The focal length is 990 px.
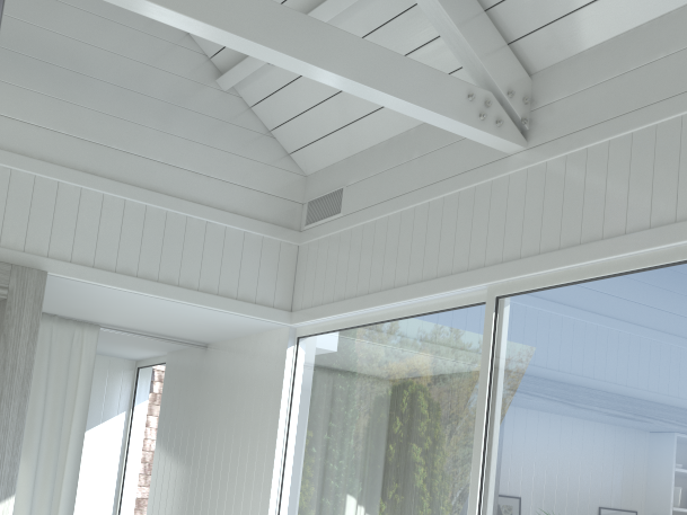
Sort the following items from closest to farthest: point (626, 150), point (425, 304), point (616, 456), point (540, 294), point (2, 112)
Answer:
point (616, 456) < point (626, 150) < point (540, 294) < point (425, 304) < point (2, 112)

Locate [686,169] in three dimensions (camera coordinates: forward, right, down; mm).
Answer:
(4093, 1410, -362)

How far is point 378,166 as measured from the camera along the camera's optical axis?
20.4ft

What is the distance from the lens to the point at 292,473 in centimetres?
645

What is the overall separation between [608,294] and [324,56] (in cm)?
161

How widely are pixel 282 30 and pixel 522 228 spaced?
1491 millimetres

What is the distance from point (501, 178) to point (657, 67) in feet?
3.39

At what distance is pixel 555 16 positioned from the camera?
4.79 metres

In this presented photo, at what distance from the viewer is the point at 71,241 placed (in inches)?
240

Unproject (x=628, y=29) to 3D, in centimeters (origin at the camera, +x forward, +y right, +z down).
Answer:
(458, 129, -102)

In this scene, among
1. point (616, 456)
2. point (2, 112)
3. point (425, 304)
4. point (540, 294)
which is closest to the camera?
point (616, 456)

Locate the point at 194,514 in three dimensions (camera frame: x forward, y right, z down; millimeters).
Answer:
(7440, -1133, 1945)

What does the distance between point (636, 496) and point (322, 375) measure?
2828 mm

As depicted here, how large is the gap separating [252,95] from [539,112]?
94.0 inches

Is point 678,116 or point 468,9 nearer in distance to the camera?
point 678,116

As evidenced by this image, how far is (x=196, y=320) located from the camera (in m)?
6.94

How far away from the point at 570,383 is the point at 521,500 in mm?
600

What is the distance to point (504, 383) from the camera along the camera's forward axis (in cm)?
479

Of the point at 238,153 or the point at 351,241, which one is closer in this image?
the point at 351,241

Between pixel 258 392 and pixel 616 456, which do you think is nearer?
pixel 616 456

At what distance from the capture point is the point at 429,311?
552cm

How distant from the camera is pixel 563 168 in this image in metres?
4.75

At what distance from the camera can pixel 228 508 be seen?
6.98 metres
